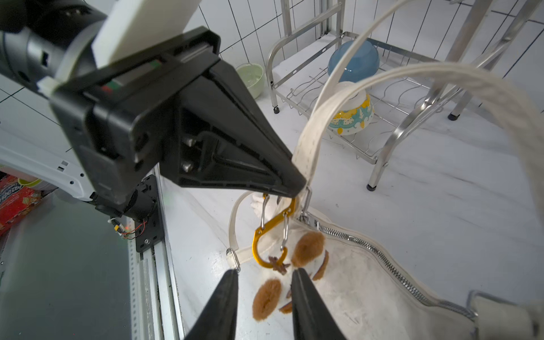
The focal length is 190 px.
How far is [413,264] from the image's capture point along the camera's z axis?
305 millimetres

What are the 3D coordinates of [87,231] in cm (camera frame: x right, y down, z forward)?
(-49.2, 16.1, 52.9)

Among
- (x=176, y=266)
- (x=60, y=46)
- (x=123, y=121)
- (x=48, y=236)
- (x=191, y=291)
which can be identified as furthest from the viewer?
(x=48, y=236)

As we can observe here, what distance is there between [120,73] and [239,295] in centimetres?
37.4

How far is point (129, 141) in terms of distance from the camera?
73 millimetres

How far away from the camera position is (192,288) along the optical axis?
1.253 ft

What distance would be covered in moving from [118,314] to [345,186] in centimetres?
53.6

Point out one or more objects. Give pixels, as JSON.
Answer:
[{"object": "brown plush decoration", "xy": [309, 250]}, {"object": "gold carabiner", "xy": [258, 235]}]

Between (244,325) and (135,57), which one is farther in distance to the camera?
(244,325)

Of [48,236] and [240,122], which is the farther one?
[48,236]

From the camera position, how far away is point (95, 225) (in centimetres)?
53.4

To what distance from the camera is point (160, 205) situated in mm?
505

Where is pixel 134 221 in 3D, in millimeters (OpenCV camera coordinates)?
(-335, 125, 490)

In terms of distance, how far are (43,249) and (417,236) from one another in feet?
3.04

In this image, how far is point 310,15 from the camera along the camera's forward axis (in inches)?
26.20

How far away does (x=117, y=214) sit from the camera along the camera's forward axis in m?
0.42

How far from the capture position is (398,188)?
364 mm

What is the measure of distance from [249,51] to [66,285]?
797 mm
